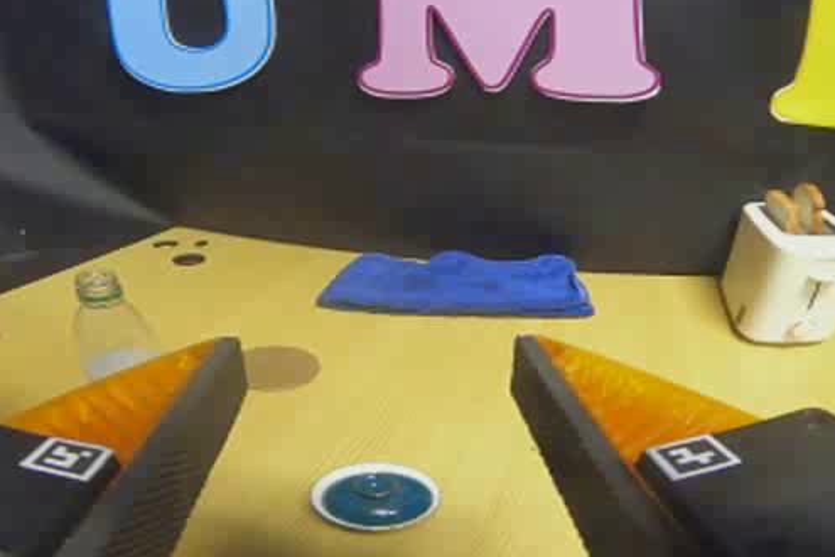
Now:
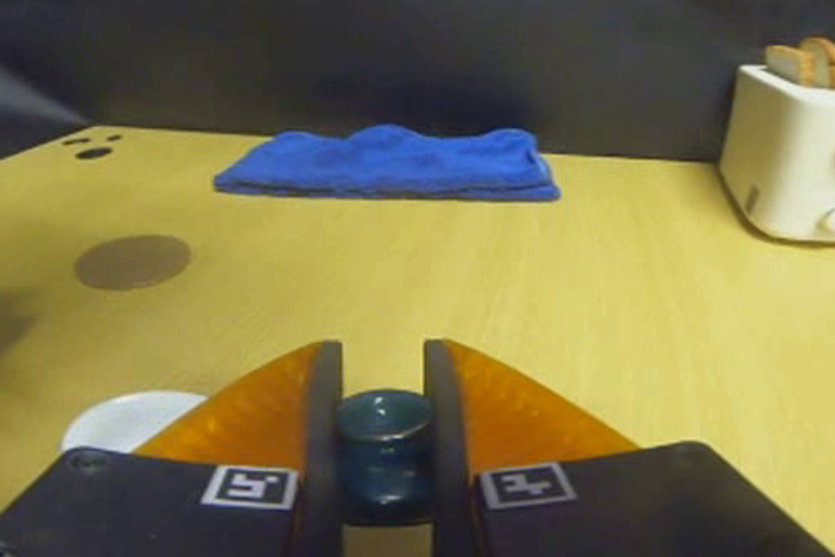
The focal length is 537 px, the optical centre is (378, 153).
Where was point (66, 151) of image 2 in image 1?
[160, 254]
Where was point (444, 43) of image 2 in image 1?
[508, 186]
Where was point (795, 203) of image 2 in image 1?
[772, 317]
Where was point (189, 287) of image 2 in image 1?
[325, 391]
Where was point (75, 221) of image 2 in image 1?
[202, 328]
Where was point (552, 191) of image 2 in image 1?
[588, 310]
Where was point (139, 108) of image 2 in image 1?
[219, 216]
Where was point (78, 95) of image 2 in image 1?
[160, 199]
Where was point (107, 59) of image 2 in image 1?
[201, 173]
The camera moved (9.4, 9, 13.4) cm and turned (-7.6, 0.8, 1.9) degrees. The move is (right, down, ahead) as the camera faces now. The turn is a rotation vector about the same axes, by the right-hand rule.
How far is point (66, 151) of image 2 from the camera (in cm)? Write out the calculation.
In image 1: (160, 254)
Lens distortion: too large to triangulate
Depth by eye ~ 72.4 cm
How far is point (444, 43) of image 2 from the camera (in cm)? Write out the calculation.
In image 1: (508, 186)
Lens distortion: too large to triangulate
Depth by eye ~ 58.3 cm
